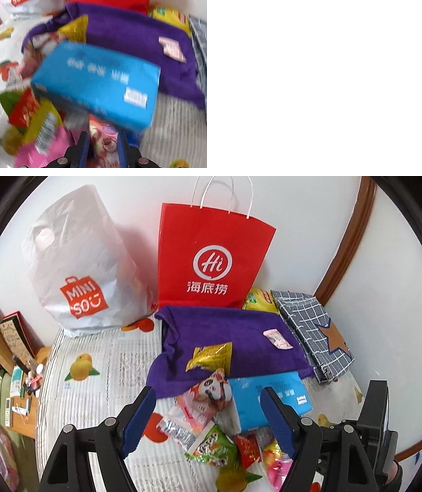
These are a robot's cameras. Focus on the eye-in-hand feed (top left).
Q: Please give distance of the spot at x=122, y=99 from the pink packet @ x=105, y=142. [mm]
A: 56 mm
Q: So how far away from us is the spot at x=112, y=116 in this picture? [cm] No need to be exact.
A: 14 cm
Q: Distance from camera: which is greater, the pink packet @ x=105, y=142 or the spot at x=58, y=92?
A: the spot at x=58, y=92
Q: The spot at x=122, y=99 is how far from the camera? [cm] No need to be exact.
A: 14 cm
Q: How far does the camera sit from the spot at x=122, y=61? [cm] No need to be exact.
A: 17 cm
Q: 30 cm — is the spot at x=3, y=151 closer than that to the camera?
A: yes
